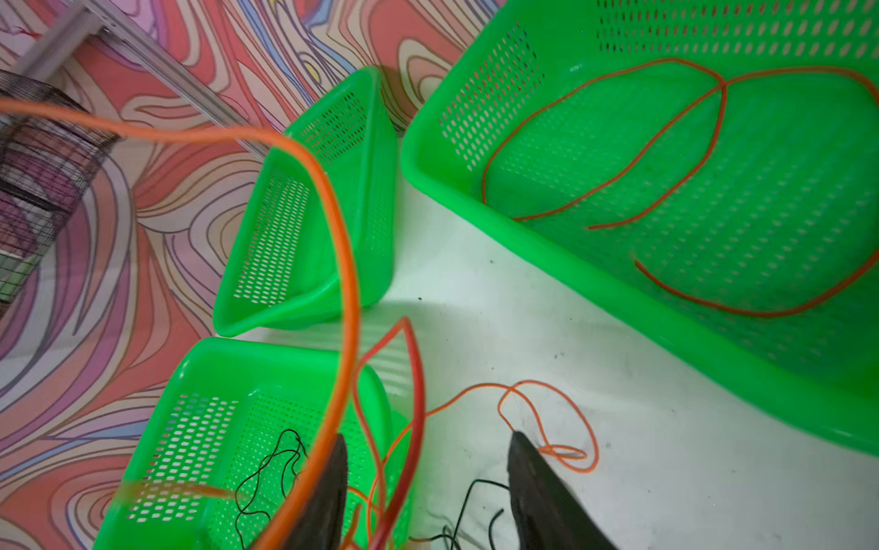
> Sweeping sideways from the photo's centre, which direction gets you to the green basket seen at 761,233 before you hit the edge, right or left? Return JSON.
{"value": "right"}
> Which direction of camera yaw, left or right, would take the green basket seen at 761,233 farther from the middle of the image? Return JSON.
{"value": "left"}
